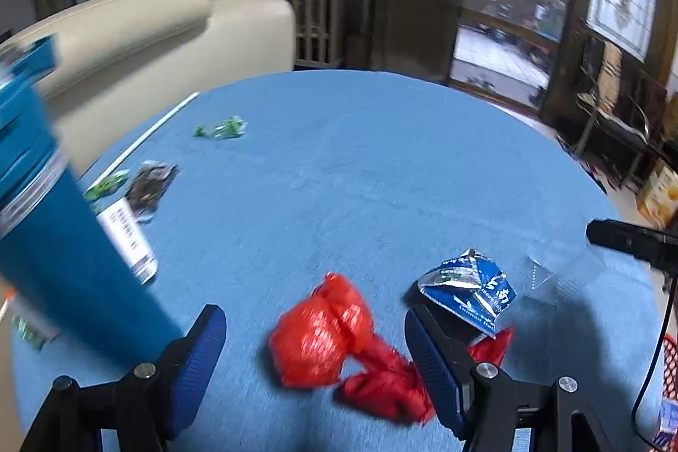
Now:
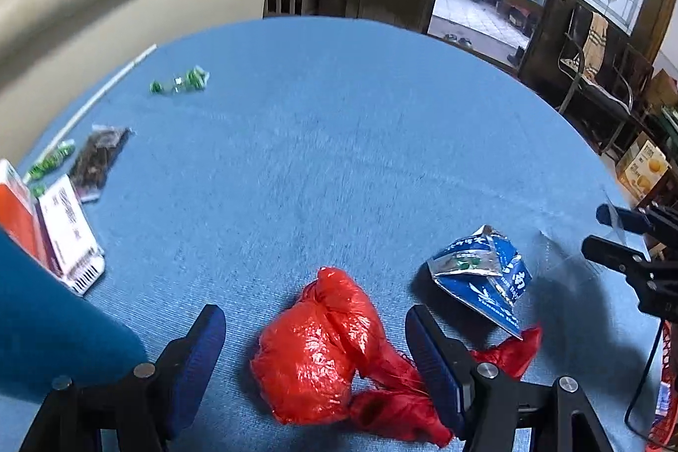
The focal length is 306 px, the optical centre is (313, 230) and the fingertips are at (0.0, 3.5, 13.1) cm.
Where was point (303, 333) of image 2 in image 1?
[309, 315]
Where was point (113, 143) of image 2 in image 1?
[164, 176]
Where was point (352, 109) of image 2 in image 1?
[367, 155]
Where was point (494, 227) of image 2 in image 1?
[481, 251]
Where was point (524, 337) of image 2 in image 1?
[497, 336]
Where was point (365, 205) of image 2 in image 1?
[370, 233]
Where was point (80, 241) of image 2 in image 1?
[136, 250]
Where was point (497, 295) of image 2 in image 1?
[480, 306]
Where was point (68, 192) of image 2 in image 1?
[125, 212]
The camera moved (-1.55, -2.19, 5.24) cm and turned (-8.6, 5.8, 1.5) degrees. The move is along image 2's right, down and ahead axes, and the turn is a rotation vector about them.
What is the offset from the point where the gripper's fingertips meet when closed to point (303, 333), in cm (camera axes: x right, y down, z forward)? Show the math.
In image 1: (309, 315)
Lens distortion: small
With the camera's turn undone = (309, 315) rotated by (8.6, -5.8, -1.5) degrees = (280, 268)
Shift in y = 268 - 333 = -65 px
Pixels from centre = 268 - 230 = 38 px
Depth = (focal length * move down - pixels from centre * move ahead) / shift = (306 * (-2.19) - 38 * 5.24) / (-65) = (-670.14 - 199.12) / (-65) = -869.26 / (-65) = 13.4 cm
Right of the camera ≈ -0.5 cm
Down from the camera ≈ 4.7 cm
From the fingertips = (right, down, depth) - fingertips = (-0.5, 4.7, 13.4) - (0.0, 3.5, 13.1) = (-0.5, 1.2, 0.3) cm
Between the fingers? maybe
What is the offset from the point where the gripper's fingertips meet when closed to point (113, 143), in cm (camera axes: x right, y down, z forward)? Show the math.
In image 1: (164, 176)
Lens distortion: too large to triangulate
Depth by eye ≈ 25.2 cm
Right of the camera ≈ -20.2 cm
Down from the camera ≈ -8.8 cm
From the fingertips = (right, down, depth) - fingertips = (-20.2, -8.8, 25.2) - (0.0, 3.5, 13.1) = (-20.2, -12.3, 12.1) cm
Between the fingers? no
